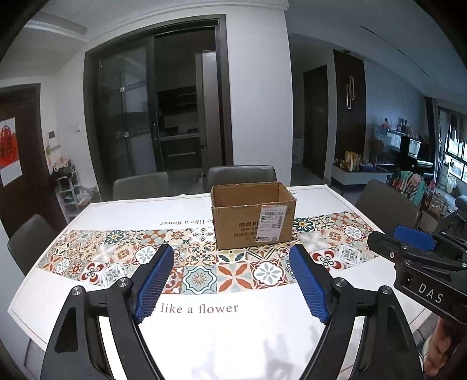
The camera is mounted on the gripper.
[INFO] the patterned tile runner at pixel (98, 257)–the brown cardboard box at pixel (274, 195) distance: 67.0 cm
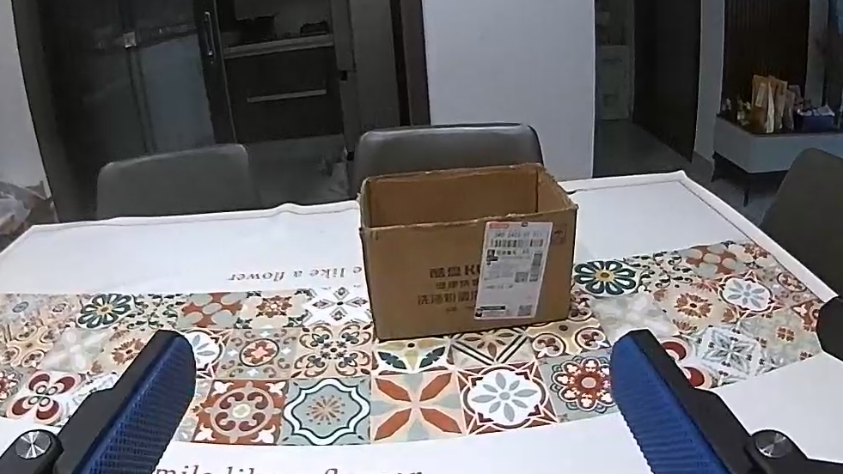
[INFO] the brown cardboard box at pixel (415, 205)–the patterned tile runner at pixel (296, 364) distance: 25.3 cm
